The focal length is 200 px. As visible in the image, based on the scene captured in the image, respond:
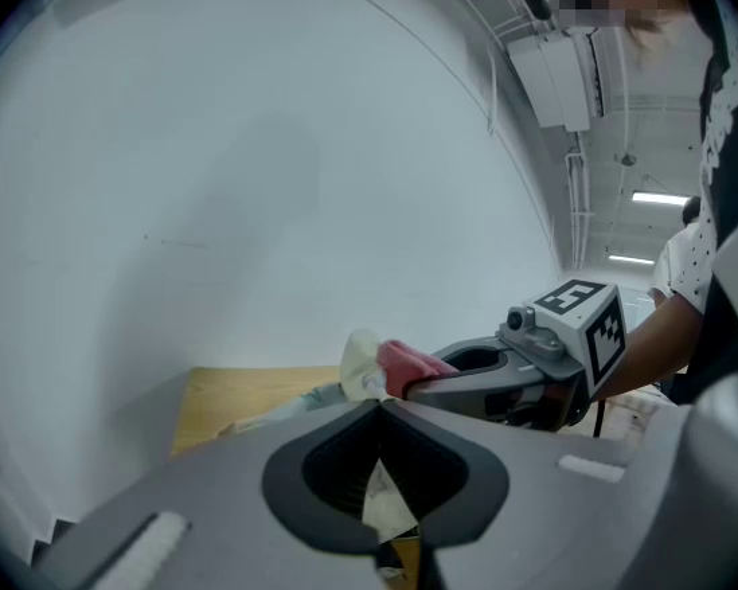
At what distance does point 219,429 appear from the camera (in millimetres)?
210

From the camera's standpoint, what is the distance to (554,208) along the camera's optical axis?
7.483 feet

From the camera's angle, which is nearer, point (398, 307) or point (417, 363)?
point (417, 363)

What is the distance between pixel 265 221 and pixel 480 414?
18.80 inches

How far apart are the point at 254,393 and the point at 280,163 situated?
479mm

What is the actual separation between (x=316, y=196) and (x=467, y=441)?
0.51 m

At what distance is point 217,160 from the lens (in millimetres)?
315

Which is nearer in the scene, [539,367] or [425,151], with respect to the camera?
[539,367]

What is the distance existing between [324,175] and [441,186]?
486 mm

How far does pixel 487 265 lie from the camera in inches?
40.26

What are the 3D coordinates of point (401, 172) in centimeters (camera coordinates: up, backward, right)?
(39.4, -58.9, 10.1)

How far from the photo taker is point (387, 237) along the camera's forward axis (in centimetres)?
59.2

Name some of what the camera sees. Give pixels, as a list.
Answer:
- ceiling strip light (659, 200)

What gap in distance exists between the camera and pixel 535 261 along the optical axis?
68.22 inches

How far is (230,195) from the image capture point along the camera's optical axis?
34.7 centimetres

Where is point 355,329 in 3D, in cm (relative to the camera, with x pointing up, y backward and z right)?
(-9.9, -56.6, -3.8)

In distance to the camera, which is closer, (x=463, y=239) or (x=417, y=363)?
(x=417, y=363)

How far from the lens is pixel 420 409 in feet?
0.30
